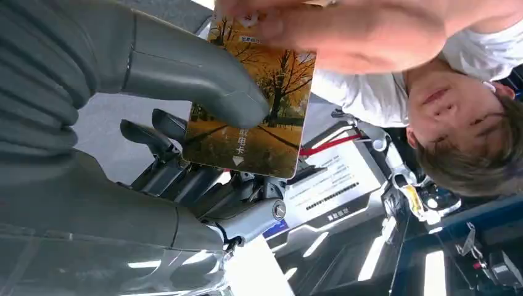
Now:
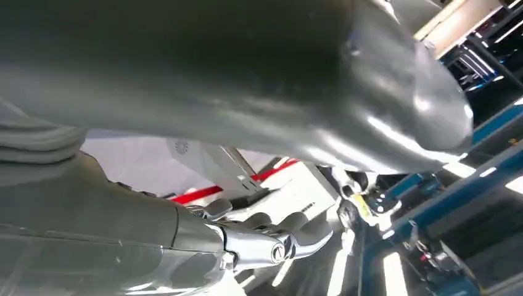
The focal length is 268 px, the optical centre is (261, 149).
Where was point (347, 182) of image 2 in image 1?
[402, 171]
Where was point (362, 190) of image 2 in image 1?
[418, 182]
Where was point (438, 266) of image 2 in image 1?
[494, 278]
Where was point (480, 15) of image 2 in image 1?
out of view
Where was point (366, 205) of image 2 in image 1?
[419, 198]
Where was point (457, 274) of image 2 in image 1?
[516, 291]
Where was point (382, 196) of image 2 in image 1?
[440, 191]
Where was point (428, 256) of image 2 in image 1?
[483, 265]
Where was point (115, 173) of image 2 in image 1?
hidden
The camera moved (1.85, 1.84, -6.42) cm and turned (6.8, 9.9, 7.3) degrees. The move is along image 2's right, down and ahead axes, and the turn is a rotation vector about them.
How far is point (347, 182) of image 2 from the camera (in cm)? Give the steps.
In image 1: (402, 171)
Lens distortion: small
With the camera's turn undone = (402, 171) rotated by (-6.8, -9.9, -7.3) degrees = (352, 186)
Parallax in x = 352 - 347 = 5 px, too small to triangulate
Depth by eye ≈ 187.3 cm
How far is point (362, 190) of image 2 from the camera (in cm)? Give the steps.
In image 1: (418, 182)
Lens distortion: small
With the camera's turn undone = (418, 182) rotated by (-6.8, -9.9, -7.3) degrees = (368, 195)
Parallax in x = 368 - 362 = 6 px, too small to triangulate
Depth by eye ≈ 193.1 cm
